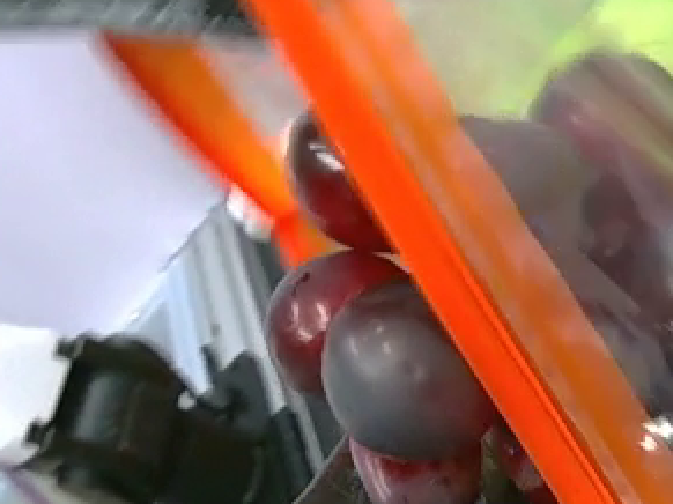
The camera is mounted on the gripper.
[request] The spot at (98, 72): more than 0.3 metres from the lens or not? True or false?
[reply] true
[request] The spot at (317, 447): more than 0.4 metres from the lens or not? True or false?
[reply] true
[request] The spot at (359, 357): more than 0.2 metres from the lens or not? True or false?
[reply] false
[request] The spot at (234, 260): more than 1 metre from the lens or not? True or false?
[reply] false
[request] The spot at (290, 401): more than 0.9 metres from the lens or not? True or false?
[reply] false
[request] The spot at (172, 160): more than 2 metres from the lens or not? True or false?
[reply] false
